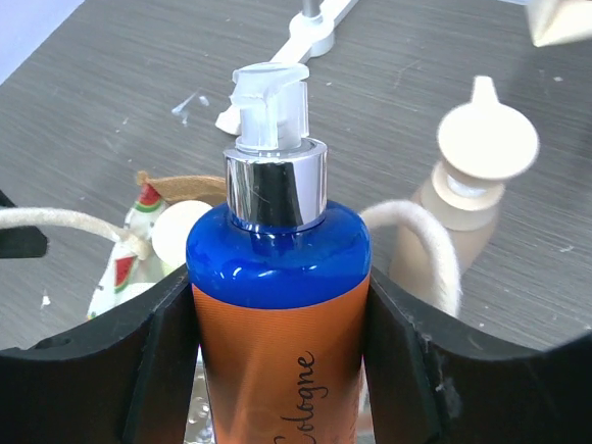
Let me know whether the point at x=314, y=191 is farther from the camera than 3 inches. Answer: Yep
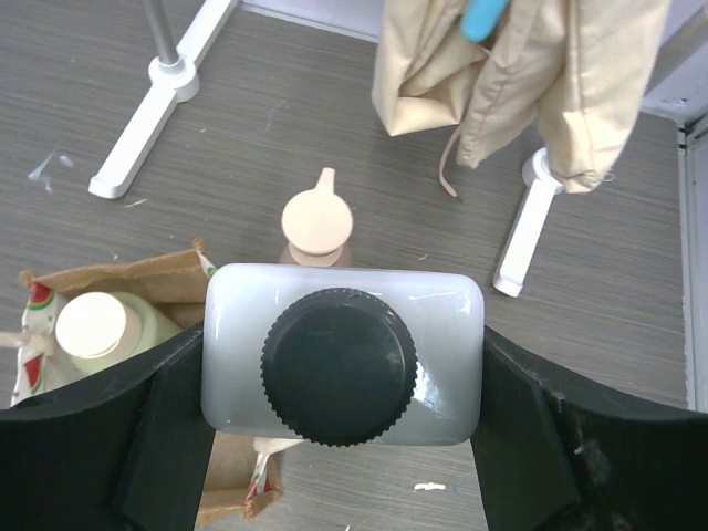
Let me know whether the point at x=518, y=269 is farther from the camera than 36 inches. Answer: Nope
